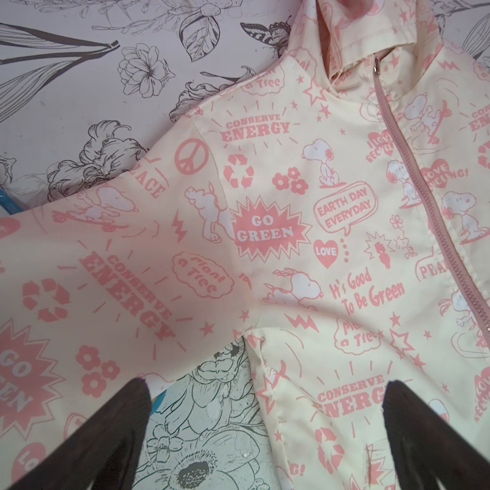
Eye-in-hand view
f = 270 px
Q: Nudging the collar @ (342,31) sideways with fingers on its right side in the camera's view: away from the gripper or toward the gripper?
(a) toward the gripper (b) away from the gripper
A: a
Q: To lose sight of the collar @ (342,31) as quickly as possible by panning, which way should the camera go, left or right?
(a) left (b) right
A: a
Q: If you spun the picture half a turn, which of the sleeve @ (83,293) or the collar @ (342,31) would sit lower in the frame?
(a) the collar (b) the sleeve
A: a
